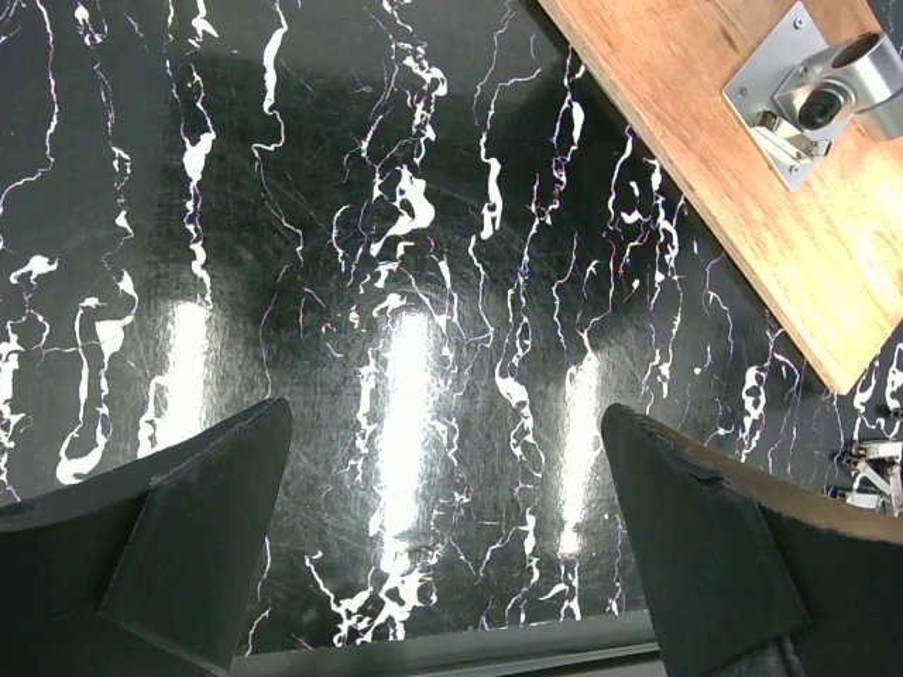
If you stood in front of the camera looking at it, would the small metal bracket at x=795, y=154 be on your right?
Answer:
no
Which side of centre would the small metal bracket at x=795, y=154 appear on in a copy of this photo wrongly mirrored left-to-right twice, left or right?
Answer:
right
